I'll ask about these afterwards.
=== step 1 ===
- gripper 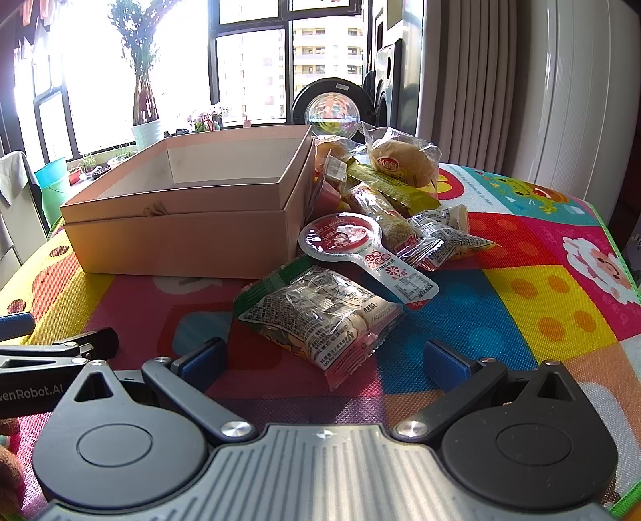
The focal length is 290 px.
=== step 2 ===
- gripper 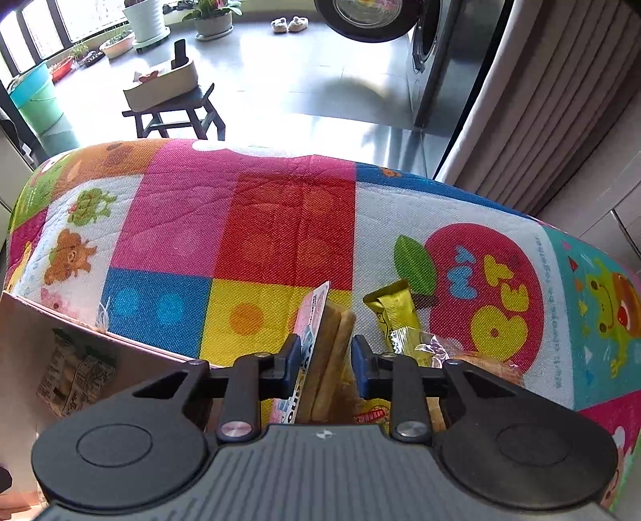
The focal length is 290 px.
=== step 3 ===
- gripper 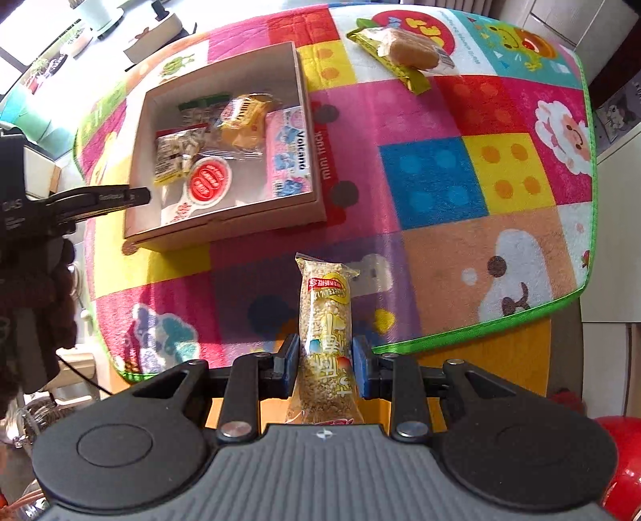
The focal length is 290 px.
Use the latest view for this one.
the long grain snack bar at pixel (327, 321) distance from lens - 13.1 cm.
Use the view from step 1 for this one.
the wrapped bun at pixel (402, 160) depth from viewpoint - 27.2 cm.
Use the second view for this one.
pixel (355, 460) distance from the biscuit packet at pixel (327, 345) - 7.4 cm.
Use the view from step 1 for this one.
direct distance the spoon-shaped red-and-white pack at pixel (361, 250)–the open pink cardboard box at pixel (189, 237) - 11.2 cm.
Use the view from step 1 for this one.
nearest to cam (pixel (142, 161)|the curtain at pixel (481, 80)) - Pixel (142, 161).
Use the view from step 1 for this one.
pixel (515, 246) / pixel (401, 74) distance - 106.6 cm.
